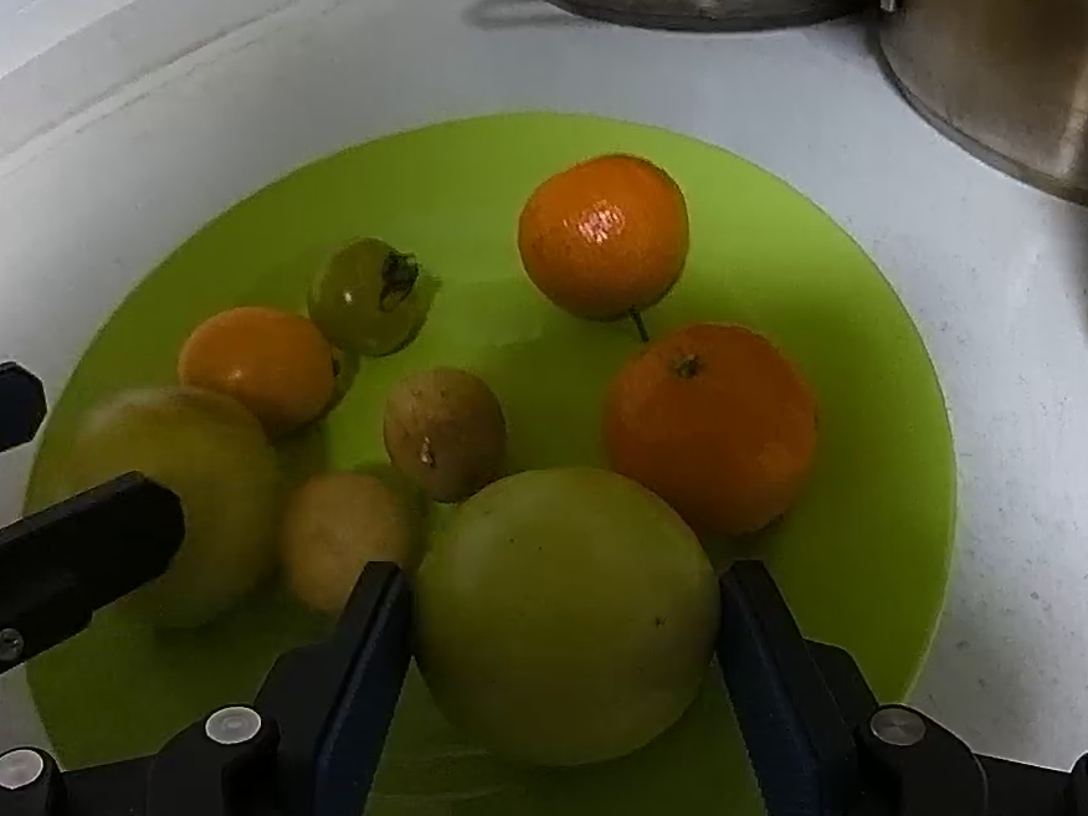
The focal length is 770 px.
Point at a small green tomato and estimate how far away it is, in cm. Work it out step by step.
Location: (368, 296)
Opposite edges: (320, 269), (420, 330)
Span in pixels = sqrt((420 - 320)^2 + (330 - 269)^2) = 117 px
True span: about 2.9 cm
Depth = focal length * true span / span in pixels = 770 * 2.9 / 117 = 19.1 cm
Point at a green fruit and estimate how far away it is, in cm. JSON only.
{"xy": [566, 619], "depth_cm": 10.2}
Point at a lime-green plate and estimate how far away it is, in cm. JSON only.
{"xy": [877, 314], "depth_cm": 16.2}
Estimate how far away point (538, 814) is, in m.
0.115
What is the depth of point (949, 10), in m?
0.198
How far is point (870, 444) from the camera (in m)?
0.146
